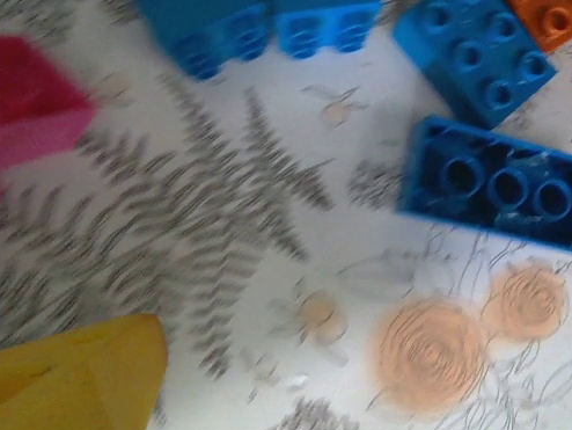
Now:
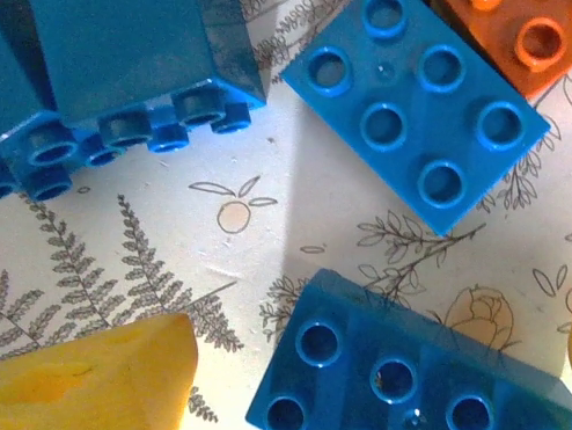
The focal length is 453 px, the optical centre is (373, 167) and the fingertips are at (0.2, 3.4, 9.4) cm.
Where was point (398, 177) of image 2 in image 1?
[473, 88]
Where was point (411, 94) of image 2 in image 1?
[484, 39]
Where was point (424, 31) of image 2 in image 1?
[493, 4]
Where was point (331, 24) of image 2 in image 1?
out of view
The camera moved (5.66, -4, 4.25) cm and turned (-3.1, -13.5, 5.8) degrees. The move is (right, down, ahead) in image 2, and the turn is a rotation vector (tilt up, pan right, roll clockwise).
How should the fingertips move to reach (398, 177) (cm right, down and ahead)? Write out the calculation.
Same point in image 1: (473, 88)
Lens distortion: small
Without the rotation = (473, 88) rotated by (3.1, 13.5, -5.8) degrees = (584, 38)
Disparity in x = 584 − 398 = 186 px
Pixels from centre = 584 − 373 = 211 px
Depth = (focal length × move right − pixels from centre × move ahead) / disparity = (453 × 5.66 − 211 × 4.25) / 186 = (2563.98 − 896.75) / 186 = 1667.23 / 186 = 9.0 cm
Right of the camera = (x − centre x) × depth / focal length = (398 − 373) × 9.0 / 453 = 0.5 cm
Down from the camera = (y − centre y) × depth / focal length = (177 − 167) × 9.0 / 453 = 0.2 cm
From the fingertips = (right, down, depth) − fingertips = (0.5, 0.2, 9.0) − (0.2, 3.4, 9.4) = (0.3, -3.2, -0.4) cm
Would closing now pinch that exact spot? no
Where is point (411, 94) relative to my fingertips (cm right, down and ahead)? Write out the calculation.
Same point in image 1: (484, 39)
Lens distortion: small
Without the rotation = (484, 39) rotated by (3.1, 13.5, -5.8) degrees = (593, -18)
Disparity in x = 593 − 411 = 182 px
Pixels from centre = 593 − 373 = 220 px
Depth = (focal length × move right − pixels from centre × move ahead) / disparity = (453 × 5.66 − 220 × 4.25) / 182 = (2563.98 − 935) / 182 = 1628.98 / 182 = 9.0 cm
Right of the camera = (x − centre x) × depth / focal length = (411 − 373) × 9.0 / 453 = 0.8 cm
Down from the camera = (y − centre y) × depth / focal length = (94 − 167) × 9.0 / 453 = -1.5 cm
From the fingertips = (right, down, depth) − fingertips = (0.8, -1.5, 9.0) − (0.2, 3.4, 9.4) = (0.6, -4.9, -0.4) cm
Would closing now pinch that exact spot? no
